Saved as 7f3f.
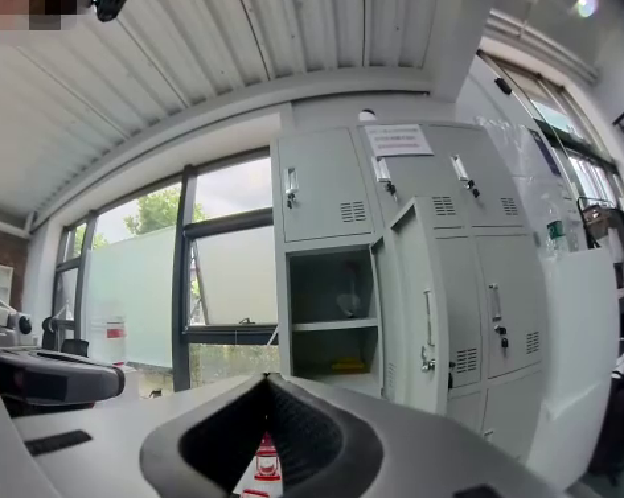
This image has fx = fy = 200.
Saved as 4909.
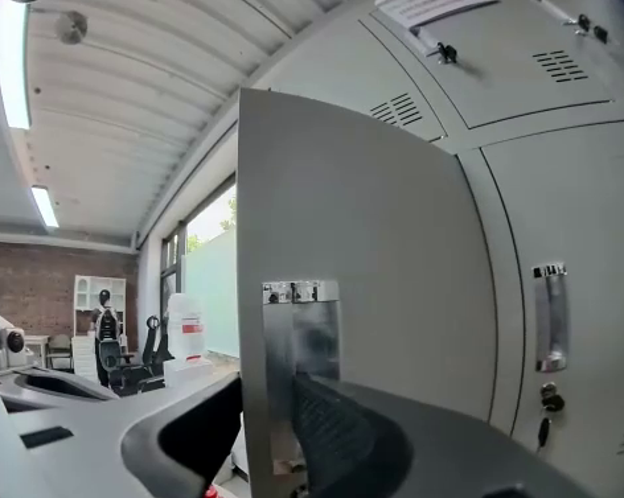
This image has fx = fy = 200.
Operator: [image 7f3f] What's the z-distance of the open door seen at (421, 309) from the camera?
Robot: 33.2 cm
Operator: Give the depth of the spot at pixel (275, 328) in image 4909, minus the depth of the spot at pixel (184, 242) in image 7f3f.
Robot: -127.6 cm
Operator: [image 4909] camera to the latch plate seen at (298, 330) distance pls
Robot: 9.8 cm
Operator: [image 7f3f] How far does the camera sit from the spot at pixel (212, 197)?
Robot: 155.6 cm
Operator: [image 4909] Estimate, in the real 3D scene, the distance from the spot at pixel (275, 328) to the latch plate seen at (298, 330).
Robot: 1.2 cm
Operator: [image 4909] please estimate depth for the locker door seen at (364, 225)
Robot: 12.6 cm
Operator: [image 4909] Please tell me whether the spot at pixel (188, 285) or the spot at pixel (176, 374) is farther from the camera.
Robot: the spot at pixel (188, 285)
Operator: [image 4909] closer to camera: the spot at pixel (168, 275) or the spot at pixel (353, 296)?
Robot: the spot at pixel (353, 296)
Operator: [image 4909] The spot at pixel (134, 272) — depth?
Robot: 299.6 cm
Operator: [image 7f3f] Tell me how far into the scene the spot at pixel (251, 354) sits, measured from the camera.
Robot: 124.8 cm
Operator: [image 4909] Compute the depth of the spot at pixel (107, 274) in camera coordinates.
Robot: 255.9 cm
